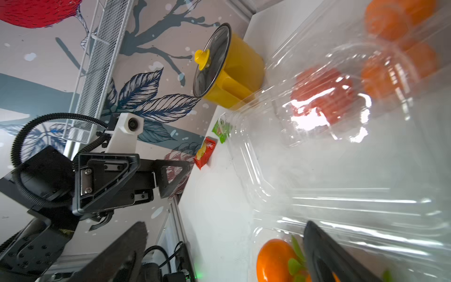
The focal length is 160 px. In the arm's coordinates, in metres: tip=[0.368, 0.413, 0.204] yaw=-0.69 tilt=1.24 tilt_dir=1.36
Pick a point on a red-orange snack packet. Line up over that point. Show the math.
Red-orange snack packet: at (204, 152)
Where the gripper would land: (350, 235)
Gap right in the image ≈ -0.316 m
Gap up in the image ≈ 0.220 m
Image right, in the arm's axes = (cos(yaw), sin(yaw)) = (cos(-0.69), sin(-0.69)) = (0.771, -0.637)
Image up, in the arm's axes = (-sin(yaw), cos(yaw)) = (0.637, 0.771)
Move = gap right · image right + gap up · image up = -0.316 · (0.771, -0.637) + 0.220 · (0.637, 0.771) = (-0.103, 0.371) m
New position = tip + move = (0.368, 0.413) + (-0.103, 0.371) = (0.265, 0.784) m
Length of the move = √((-0.103)² + 0.371²) = 0.385 m
Lined up before the move (within 0.02 m)? 0.385 ≥ 0.02, so no
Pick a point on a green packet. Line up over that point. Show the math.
Green packet: at (221, 129)
Where the gripper would land: (350, 235)
Gap right in the image ≈ -0.239 m
Gap up in the image ≈ 0.263 m
Image right, in the arm's axes = (cos(yaw), sin(yaw)) = (cos(-0.69), sin(-0.69)) = (0.771, -0.637)
Image up, in the arm's axes = (-sin(yaw), cos(yaw)) = (0.637, 0.771)
Move = gap right · image right + gap up · image up = -0.239 · (0.771, -0.637) + 0.263 · (0.637, 0.771) = (-0.017, 0.355) m
New position = tip + move = (0.368, 0.413) + (-0.017, 0.355) = (0.351, 0.768) m
Length of the move = √((-0.017)² + 0.355²) = 0.355 m
Lined up before the move (within 0.02 m)? 0.355 ≥ 0.02, so no
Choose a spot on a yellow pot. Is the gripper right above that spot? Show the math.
Yellow pot: at (231, 69)
Where the gripper would land: (350, 235)
Gap right in the image ≈ -0.077 m
Gap up in the image ≈ 0.277 m
Image right, in the arm's axes = (cos(yaw), sin(yaw)) = (cos(-0.69), sin(-0.69)) = (0.771, -0.637)
Image up, in the arm's axes = (-sin(yaw), cos(yaw)) = (0.637, 0.771)
Move = gap right · image right + gap up · image up = -0.077 · (0.771, -0.637) + 0.277 · (0.637, 0.771) = (0.117, 0.263) m
New position = tip + move = (0.368, 0.413) + (0.117, 0.263) = (0.485, 0.676) m
Length of the move = √(0.117² + 0.263²) = 0.288 m
Lined up (within 0.02 m)? 0.288 ≥ 0.02, so no
